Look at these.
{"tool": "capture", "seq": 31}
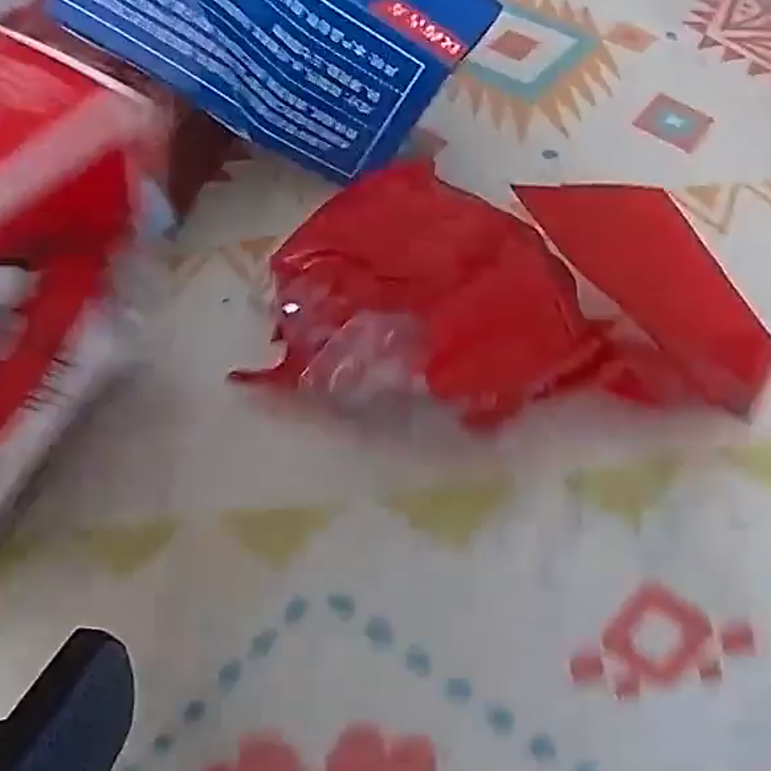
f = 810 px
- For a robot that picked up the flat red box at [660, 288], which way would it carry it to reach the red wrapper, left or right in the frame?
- left
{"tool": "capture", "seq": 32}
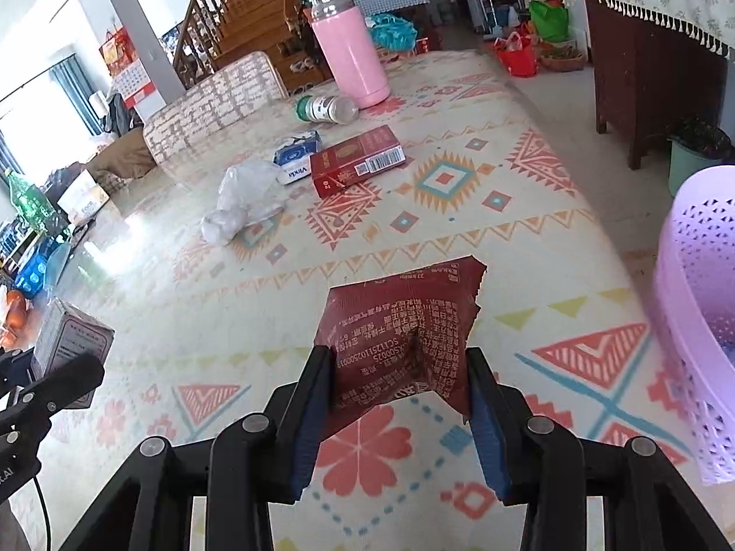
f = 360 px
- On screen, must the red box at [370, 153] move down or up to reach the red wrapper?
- down
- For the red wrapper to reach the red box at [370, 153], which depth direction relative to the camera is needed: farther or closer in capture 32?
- farther
